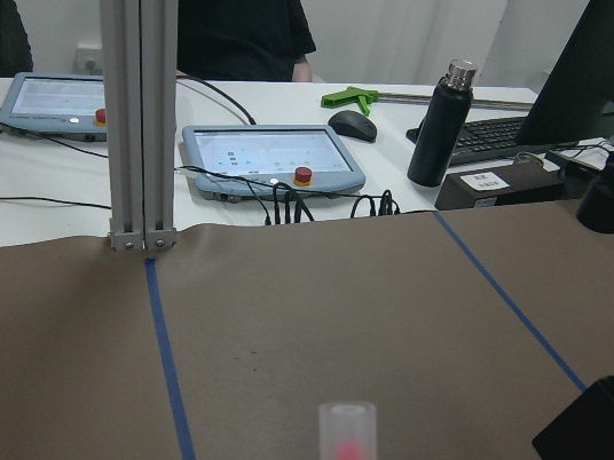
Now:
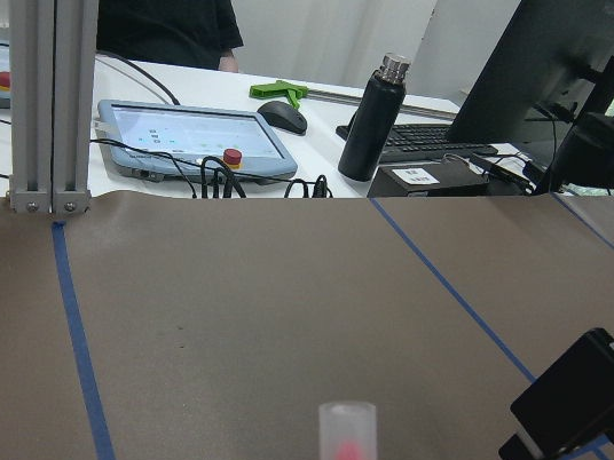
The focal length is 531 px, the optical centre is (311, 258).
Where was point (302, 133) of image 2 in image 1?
[372, 140]
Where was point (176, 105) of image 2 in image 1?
[252, 125]
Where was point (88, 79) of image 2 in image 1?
[168, 137]
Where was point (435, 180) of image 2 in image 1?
[506, 183]
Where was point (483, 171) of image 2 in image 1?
[559, 168]
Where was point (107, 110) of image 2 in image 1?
[190, 136]
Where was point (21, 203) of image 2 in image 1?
[119, 243]
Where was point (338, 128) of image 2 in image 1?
[408, 132]
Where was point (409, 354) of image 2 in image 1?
[466, 373]
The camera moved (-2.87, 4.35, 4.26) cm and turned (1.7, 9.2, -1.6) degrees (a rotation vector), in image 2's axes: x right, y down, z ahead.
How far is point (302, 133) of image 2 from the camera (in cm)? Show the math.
Match in image 1: (372, 140)
Lens distortion: small
Corrected for the turn = (372, 140) rotated by (-1.7, -9.2, 1.6) degrees = (289, 158)
Parallax in y = 158 - 133 = 25 px
Pixels from centre = 158 - 258 = -100 px
Depth = (focal length * move down - pixels from centre * move ahead) / parallax = (531 * 4.35 - (-100) * 4.26) / 25 = (2309.85 - (-426)) / 25 = 2735.85 / 25 = 109.4 cm
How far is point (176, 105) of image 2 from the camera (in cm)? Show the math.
Match in image 1: (252, 125)
Lens distortion: small
Corrected for the turn = (252, 125) rotated by (-1.7, -9.2, 1.6) degrees = (168, 135)
Parallax in y = 135 - 105 = 30 px
Pixels from centre = 135 - 258 = -123 px
Depth = (focal length * move down - pixels from centre * move ahead) / parallax = (531 * 4.35 - (-123) * 4.26) / 30 = (2309.85 - (-523.98)) / 30 = 2833.83 / 30 = 94.5 cm
